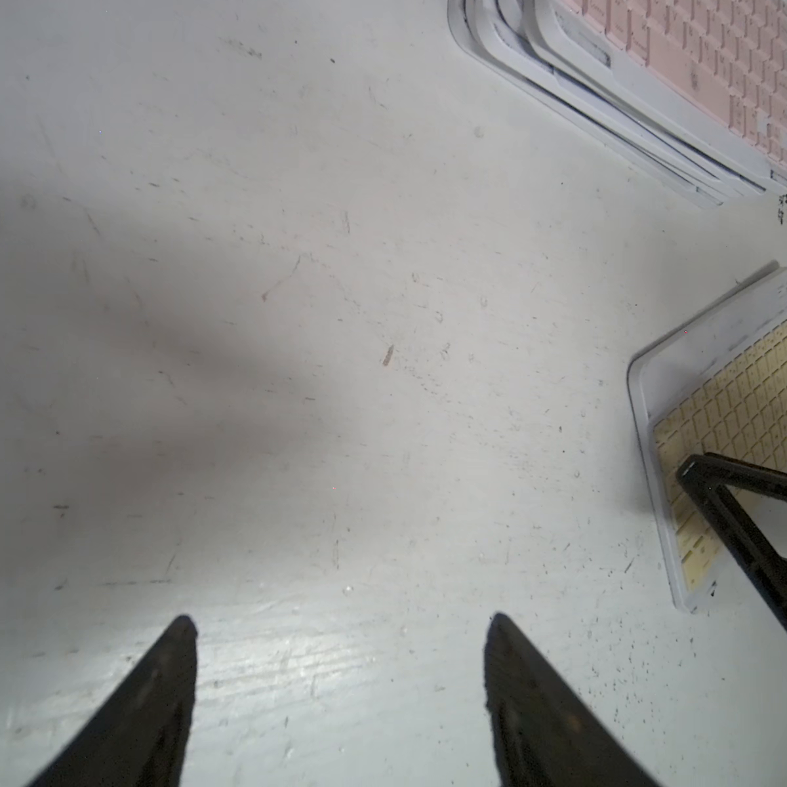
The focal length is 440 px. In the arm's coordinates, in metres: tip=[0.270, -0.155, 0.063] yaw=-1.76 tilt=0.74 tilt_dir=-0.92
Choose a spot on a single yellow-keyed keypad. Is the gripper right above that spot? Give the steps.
Single yellow-keyed keypad: pixel (727, 402)
Spot straight below the gripper: (253, 567)
Offset right in the picture ~ 0.328 m
Offset up in the picture ~ 0.053 m
Picture right, in the arm's axes = (cos(yaw), sin(yaw)) = (cos(-1.76), sin(-1.76)) = (-0.188, -0.982)
Picture up, in the arm's axes = (-sin(yaw), cos(yaw)) = (0.982, -0.188)
Move = offset right * picture right + offset up * picture up = 0.328 * (-0.188, -0.982) + 0.053 * (0.982, -0.188) = (-0.010, -0.332) m
Target = tip + move = (0.270, -0.155) + (-0.010, -0.332) = (0.260, -0.487) m
Length of the move = sqrt((-0.010)**2 + (-0.332)**2) = 0.332 m
Lined up (within 0.02 m)? 0.332 >= 0.02, so no
